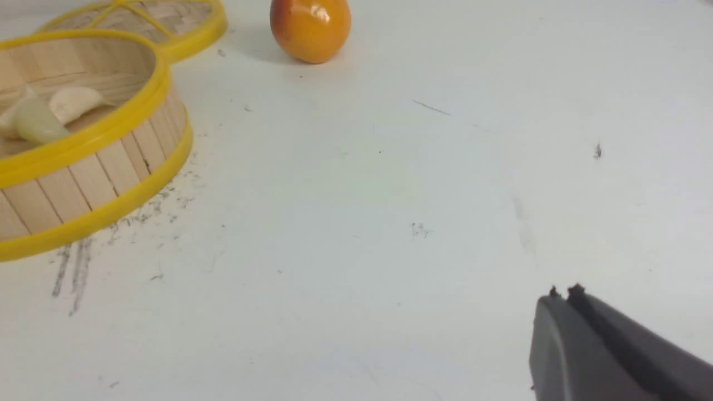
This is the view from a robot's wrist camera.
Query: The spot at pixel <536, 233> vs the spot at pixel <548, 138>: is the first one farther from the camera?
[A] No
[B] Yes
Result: A
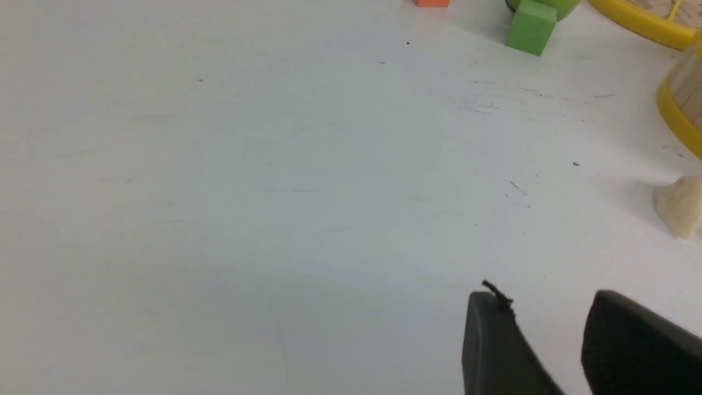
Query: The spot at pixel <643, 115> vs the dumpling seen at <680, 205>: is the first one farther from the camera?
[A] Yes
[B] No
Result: A
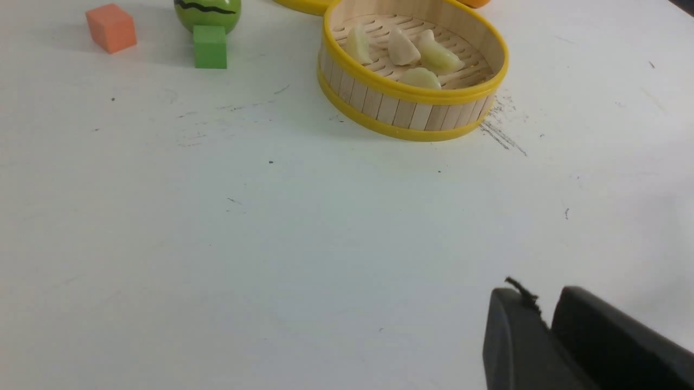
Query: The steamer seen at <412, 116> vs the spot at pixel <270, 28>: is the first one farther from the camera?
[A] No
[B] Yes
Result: A
